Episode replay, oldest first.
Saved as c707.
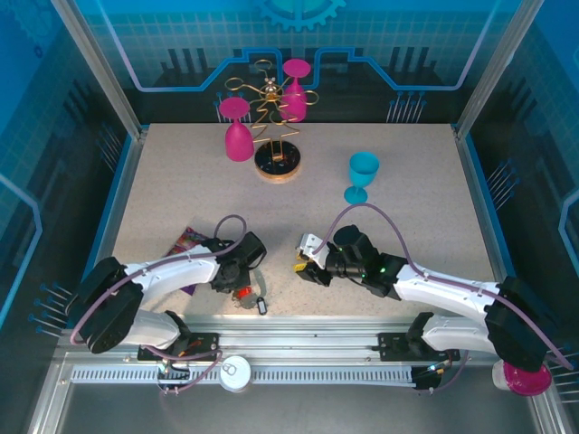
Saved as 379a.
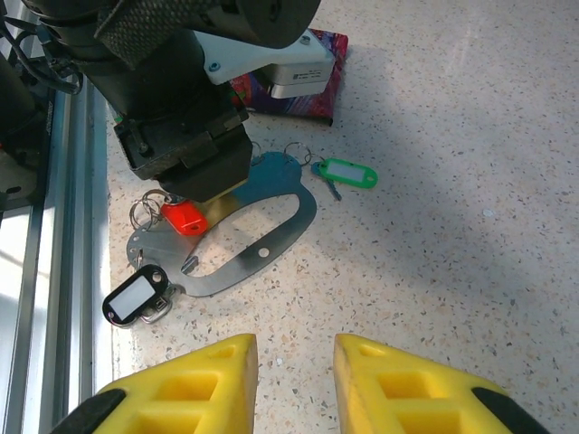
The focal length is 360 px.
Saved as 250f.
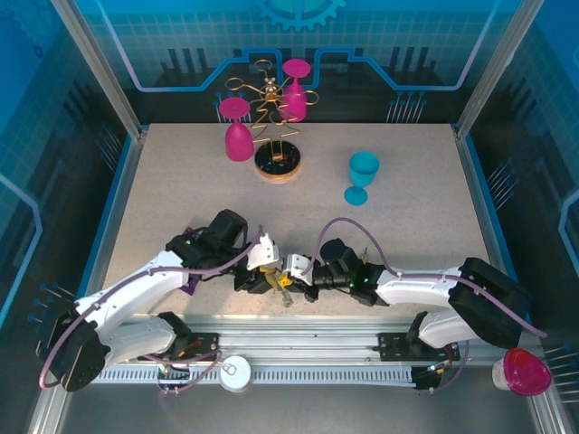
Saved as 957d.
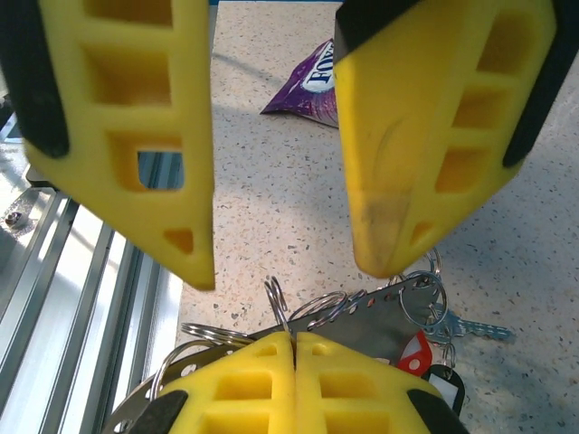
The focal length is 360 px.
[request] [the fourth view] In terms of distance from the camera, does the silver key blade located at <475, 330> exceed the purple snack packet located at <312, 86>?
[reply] No.
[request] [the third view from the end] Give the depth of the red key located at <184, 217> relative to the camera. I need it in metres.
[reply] 0.248
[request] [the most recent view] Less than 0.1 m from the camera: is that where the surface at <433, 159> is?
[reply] Yes.
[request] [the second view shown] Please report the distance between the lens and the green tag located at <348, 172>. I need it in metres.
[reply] 0.291
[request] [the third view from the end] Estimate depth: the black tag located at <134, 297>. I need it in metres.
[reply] 0.230
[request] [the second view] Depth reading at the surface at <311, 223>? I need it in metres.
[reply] 0.267
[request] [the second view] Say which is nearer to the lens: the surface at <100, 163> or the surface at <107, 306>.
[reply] surface at <107, 306>
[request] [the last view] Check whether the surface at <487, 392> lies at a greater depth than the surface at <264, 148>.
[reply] No.
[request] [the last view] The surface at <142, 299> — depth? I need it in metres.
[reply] 0.211
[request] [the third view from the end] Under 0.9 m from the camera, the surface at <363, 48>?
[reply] Yes.
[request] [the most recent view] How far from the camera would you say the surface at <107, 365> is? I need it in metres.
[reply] 0.187
